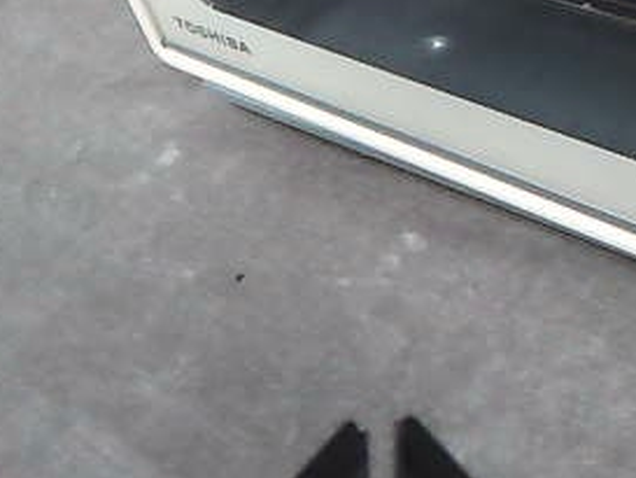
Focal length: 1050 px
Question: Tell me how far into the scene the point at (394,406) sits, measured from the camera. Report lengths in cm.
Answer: 35.5

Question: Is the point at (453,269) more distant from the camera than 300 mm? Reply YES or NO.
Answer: YES

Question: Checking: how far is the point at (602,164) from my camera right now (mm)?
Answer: 321

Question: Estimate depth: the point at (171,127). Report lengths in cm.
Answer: 46.9

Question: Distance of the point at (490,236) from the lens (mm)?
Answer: 390

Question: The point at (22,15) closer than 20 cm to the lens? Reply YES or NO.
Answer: NO

